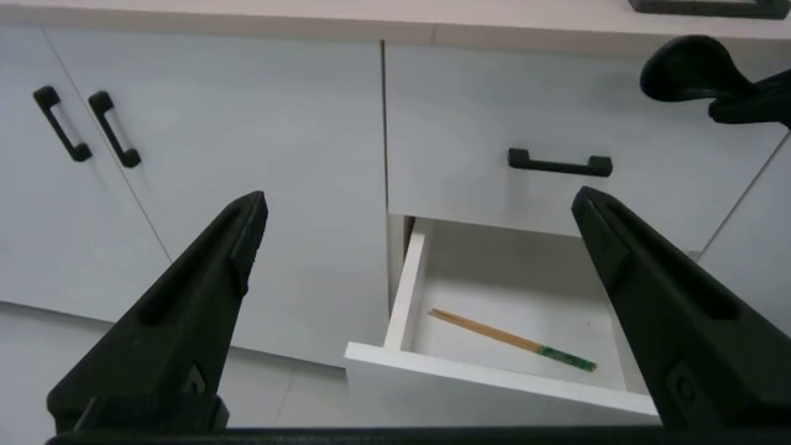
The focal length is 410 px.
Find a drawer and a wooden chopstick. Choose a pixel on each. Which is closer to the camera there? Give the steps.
Drawer: at (478, 103), depth ~ 40.3 cm
Wooden chopstick: at (541, 350), depth ~ 57.1 cm
Comparison: 40.3 < 57.1
Closer to the camera: drawer
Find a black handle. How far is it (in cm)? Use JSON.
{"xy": [100, 100], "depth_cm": 48.6}
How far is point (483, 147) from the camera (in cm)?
43.6
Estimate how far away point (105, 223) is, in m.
0.66
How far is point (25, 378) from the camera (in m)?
0.93
